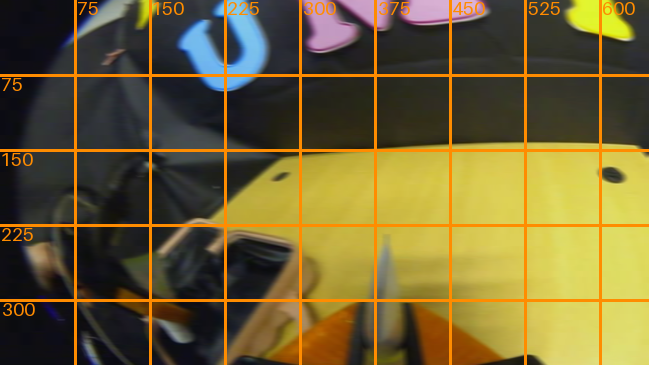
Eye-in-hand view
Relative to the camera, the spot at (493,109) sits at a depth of 403 mm.
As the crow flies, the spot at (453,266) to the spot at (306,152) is 637 mm.
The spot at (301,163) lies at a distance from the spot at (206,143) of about 427 mm.
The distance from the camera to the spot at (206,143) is 897 mm.
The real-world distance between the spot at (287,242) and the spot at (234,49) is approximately 582 mm.
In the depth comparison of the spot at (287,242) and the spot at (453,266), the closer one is the spot at (453,266).
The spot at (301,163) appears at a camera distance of 800 mm.
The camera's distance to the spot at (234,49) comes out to 548 mm.
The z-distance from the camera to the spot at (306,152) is 814 mm.
